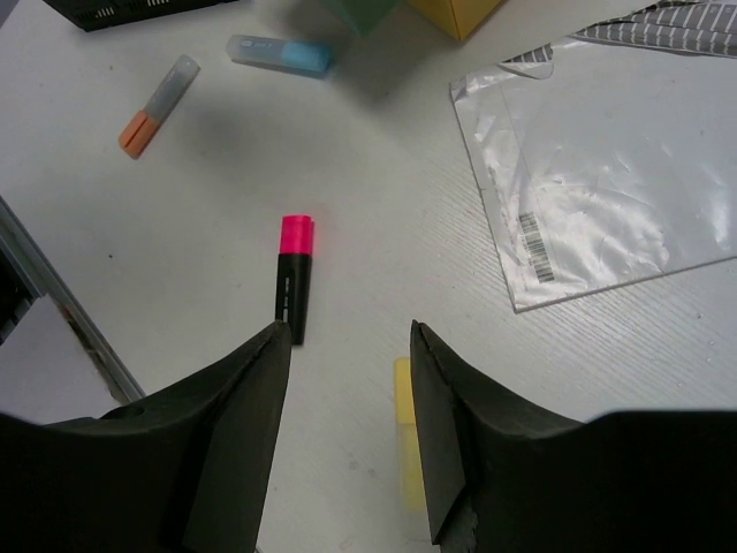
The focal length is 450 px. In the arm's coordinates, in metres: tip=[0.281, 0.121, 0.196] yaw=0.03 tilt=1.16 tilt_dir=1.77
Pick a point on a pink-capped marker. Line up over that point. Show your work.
Pink-capped marker: at (297, 227)
Where the gripper would land: (450, 366)
Gap right in the picture: about -0.117 m
Gap up in the picture: about 0.112 m
Picture right, in the arm's axes = (cos(yaw), sin(yaw)) = (cos(0.03), sin(0.03)) = (1.000, 0.030)
Picture up, in the arm's axes = (-sin(yaw), cos(yaw)) = (-0.030, 1.000)
Move = gap right * picture right + gap up * picture up = -0.117 * (1.000, 0.030) + 0.112 * (-0.030, 1.000) = (-0.120, 0.108) m
Goal = tip + move = (0.281, 0.121) + (-0.120, 0.108) = (0.161, 0.229) m
Distance to move = sqrt((-0.120)^2 + 0.108^2) = 0.161 m
Lined up already (within 0.02 m)? 0.161 >= 0.02, so no
